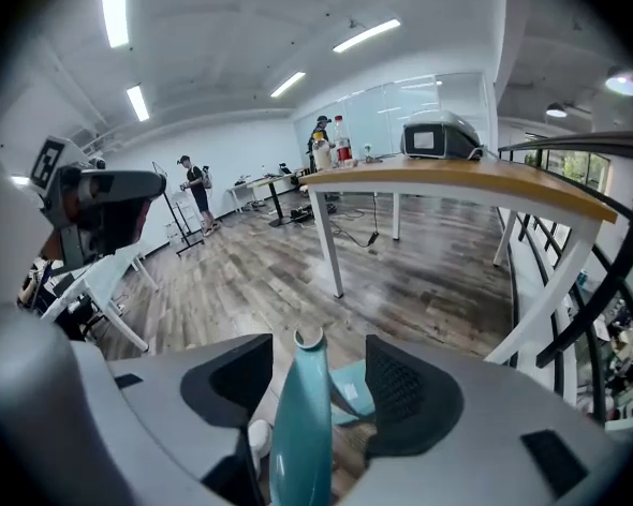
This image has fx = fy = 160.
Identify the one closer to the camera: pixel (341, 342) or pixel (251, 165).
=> Pixel (341, 342).
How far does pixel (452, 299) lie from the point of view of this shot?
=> Around 0.81 m.
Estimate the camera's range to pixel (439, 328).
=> Around 0.69 m.
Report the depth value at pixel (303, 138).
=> Around 4.90 m.
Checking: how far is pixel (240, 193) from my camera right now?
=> Around 4.71 m.
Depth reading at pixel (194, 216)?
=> Around 3.85 m.
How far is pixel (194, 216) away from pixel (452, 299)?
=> Around 5.36 m.
